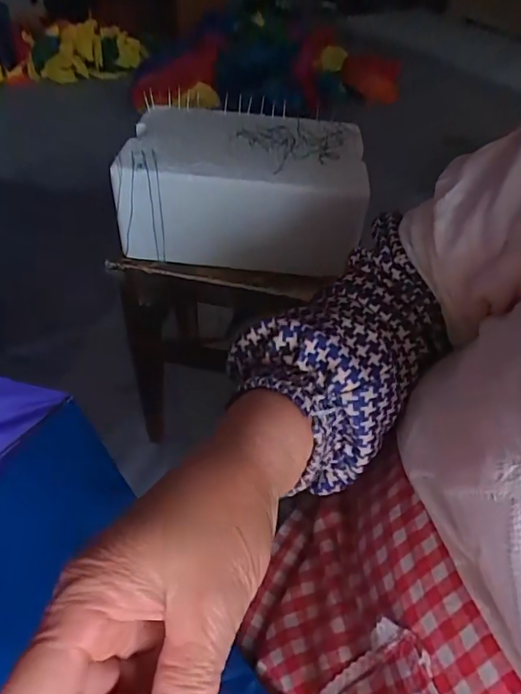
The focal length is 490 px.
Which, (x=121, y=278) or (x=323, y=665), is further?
(x=121, y=278)

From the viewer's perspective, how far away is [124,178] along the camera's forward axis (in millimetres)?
544

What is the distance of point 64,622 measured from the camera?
0.167 m

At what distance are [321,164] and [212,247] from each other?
0.168m

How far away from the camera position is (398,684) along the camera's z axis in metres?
0.227

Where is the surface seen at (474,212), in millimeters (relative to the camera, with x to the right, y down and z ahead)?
(111, -70, 253)

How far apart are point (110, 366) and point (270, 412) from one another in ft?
3.050

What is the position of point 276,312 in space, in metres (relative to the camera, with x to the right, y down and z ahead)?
(0.021, -0.046, 0.644)

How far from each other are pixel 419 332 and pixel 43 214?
4.602 ft

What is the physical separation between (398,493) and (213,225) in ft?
1.408

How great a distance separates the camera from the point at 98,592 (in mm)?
171

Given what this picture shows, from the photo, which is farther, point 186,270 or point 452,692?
point 186,270

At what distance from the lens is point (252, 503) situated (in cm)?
19.6

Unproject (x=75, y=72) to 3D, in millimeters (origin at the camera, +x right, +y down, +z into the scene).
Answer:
(-761, -1128, 2010)

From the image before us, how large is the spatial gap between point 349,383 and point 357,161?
44.4 cm

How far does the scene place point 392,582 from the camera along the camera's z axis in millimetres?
244

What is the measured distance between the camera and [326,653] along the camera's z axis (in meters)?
0.269

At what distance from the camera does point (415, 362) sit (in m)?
0.292

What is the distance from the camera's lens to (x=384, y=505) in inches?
10.75

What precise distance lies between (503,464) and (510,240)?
0.123 metres

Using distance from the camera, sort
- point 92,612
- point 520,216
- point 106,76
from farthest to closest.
point 106,76 > point 520,216 > point 92,612

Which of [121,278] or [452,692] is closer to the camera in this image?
[452,692]

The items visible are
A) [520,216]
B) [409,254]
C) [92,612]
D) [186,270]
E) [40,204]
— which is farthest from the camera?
[40,204]
